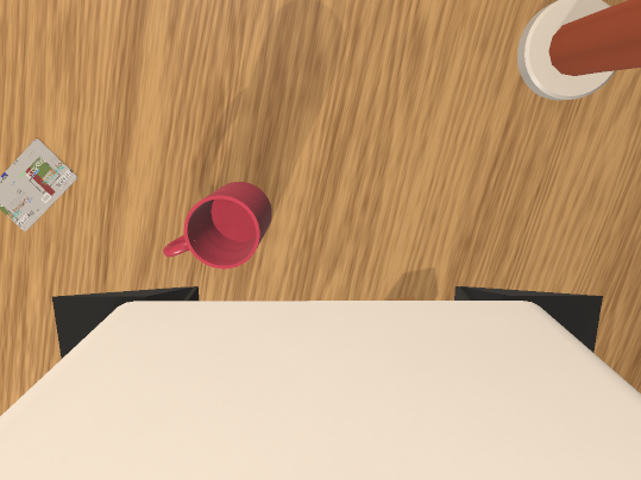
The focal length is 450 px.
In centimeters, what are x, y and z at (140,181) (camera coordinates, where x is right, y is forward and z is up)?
(-18.3, 46.3, 6.0)

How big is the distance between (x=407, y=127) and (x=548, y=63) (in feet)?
0.45

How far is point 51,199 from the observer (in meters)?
0.47

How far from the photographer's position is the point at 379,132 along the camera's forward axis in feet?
1.46

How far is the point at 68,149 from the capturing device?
0.46 metres

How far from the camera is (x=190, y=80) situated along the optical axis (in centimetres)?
43.6

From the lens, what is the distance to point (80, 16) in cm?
42.3

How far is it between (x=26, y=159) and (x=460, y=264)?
0.46 m

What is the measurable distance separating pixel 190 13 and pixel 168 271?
25.9 centimetres

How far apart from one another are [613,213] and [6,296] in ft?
2.14

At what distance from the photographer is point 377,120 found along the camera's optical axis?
1.451 feet

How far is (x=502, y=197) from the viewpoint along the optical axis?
1.509ft

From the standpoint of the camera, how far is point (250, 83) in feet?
1.43

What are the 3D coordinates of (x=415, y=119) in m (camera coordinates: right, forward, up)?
(0.094, 0.441, 0.119)
